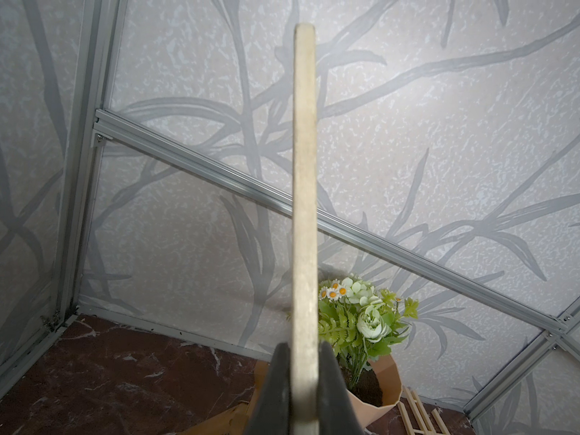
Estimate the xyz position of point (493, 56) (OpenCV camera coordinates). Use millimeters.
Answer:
(361, -267, 406)

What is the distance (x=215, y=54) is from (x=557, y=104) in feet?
2.101

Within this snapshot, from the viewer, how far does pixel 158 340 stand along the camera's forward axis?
1.819ft

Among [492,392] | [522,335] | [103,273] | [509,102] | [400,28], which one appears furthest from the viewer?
[492,392]

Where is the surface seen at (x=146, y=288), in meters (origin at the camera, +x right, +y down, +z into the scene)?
(-0.316, 0.147, 0.565)

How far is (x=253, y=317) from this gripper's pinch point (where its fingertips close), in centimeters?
56.1

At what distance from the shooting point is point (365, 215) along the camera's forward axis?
524 millimetres

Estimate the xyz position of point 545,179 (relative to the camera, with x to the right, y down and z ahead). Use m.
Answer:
(0.564, -0.078, 0.501)

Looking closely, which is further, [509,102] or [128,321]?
[128,321]

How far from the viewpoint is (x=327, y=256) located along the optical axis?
22.10 inches

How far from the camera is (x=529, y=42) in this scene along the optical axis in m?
0.398

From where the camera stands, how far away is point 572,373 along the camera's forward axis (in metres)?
0.612

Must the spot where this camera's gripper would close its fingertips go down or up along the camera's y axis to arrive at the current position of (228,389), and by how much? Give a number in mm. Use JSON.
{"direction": "down", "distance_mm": 292}

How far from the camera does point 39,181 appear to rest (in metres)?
0.387

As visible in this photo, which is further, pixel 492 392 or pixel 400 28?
pixel 492 392

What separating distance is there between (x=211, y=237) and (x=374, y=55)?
1.461 feet

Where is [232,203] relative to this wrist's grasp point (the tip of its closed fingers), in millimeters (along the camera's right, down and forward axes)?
(-121, -76, 403)

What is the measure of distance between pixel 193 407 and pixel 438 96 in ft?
2.347

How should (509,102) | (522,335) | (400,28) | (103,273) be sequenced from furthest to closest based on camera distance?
(522,335), (103,273), (509,102), (400,28)

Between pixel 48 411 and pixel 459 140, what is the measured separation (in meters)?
0.828

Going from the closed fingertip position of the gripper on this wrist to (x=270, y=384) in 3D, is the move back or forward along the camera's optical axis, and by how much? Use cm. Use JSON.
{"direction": "back", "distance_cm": 2.3}

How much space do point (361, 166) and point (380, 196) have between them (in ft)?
0.257

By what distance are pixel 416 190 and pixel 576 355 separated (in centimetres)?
63.6

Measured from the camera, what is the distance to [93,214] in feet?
1.612

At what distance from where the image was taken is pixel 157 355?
1.737ft

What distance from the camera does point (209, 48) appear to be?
0.397 meters

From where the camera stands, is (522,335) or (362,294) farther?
(522,335)
